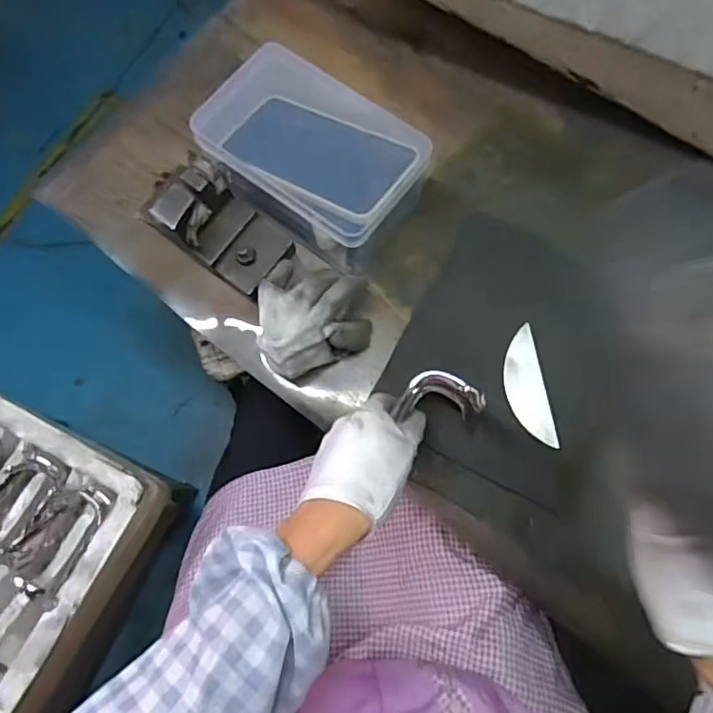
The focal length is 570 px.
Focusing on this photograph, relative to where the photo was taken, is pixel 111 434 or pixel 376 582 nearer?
pixel 376 582

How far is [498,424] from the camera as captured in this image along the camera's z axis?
0.461m

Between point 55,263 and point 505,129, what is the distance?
129.4cm

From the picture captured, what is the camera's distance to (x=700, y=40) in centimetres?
39.3

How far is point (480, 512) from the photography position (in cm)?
46.0

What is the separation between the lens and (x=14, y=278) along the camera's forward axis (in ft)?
4.705

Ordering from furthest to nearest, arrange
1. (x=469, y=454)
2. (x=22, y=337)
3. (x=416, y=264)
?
(x=22, y=337)
(x=416, y=264)
(x=469, y=454)

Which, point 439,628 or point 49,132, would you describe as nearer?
point 439,628

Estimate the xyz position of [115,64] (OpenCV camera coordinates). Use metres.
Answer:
(-0.692, -0.840, 1.652)

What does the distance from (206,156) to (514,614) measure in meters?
0.457

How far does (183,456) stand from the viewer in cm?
127.1

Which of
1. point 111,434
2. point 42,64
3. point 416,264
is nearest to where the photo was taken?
point 416,264

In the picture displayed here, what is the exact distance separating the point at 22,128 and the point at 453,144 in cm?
141.0

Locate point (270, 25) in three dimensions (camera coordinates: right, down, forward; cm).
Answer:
(-8.9, -34.2, 59.3)

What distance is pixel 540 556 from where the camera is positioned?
436 mm

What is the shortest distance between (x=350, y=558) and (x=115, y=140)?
0.455m

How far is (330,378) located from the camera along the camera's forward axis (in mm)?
502

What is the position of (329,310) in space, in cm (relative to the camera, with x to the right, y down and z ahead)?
(-2.1, -3.5, 44.0)

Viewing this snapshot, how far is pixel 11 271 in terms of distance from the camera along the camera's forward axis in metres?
1.431

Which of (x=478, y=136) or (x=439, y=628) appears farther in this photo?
(x=478, y=136)

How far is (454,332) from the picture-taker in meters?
0.495

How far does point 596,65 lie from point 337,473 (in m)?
0.439

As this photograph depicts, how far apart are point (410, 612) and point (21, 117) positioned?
1.594 meters
